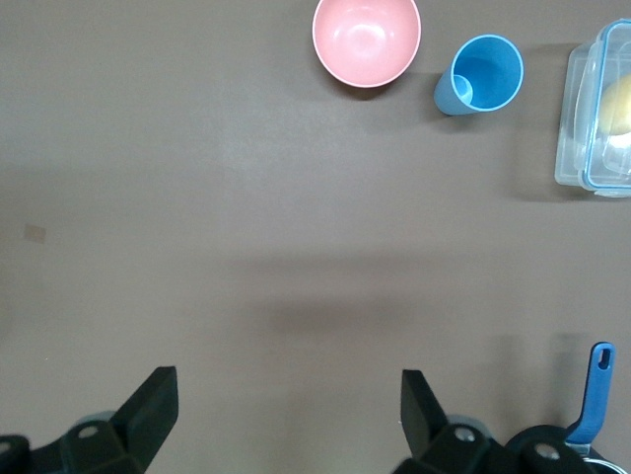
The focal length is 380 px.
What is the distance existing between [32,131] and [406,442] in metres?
0.725

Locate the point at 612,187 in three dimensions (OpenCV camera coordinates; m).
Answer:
(0.371, -0.065, 0.475)

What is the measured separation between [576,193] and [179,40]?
0.603m

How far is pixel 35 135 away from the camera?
0.533 m

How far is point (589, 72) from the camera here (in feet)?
1.583

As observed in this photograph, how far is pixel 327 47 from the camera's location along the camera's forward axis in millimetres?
497

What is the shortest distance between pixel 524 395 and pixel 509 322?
0.408 feet

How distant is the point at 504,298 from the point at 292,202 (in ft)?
1.146

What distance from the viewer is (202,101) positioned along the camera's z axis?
0.529 m

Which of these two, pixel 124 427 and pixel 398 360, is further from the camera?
pixel 398 360

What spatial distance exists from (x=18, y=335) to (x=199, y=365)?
0.909ft

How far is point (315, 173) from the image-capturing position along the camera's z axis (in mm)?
545

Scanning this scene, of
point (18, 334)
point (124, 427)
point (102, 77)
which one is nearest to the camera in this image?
point (124, 427)

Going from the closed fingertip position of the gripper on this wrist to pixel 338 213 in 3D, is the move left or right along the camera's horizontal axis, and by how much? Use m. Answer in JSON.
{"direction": "right", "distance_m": 0.041}

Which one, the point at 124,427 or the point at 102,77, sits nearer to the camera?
the point at 124,427

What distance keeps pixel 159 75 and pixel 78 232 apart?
0.833ft

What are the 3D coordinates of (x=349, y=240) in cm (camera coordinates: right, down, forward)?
(4.6, 0.3, 55.8)

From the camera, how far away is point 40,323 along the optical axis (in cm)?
57.0

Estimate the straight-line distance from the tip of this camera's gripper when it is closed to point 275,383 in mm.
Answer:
457

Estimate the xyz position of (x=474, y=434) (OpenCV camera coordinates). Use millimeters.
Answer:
(42, 53, 102)

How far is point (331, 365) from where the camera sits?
0.584 metres

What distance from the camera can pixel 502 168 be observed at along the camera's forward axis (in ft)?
1.795

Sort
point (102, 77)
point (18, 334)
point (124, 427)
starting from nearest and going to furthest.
point (124, 427) → point (102, 77) → point (18, 334)

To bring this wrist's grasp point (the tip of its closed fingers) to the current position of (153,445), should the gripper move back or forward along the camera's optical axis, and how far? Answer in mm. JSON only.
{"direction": "back", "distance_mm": 36}

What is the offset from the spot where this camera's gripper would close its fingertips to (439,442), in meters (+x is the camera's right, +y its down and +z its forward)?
(0.043, -0.005, -0.062)

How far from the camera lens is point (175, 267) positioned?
560 mm

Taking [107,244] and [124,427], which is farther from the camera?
[107,244]
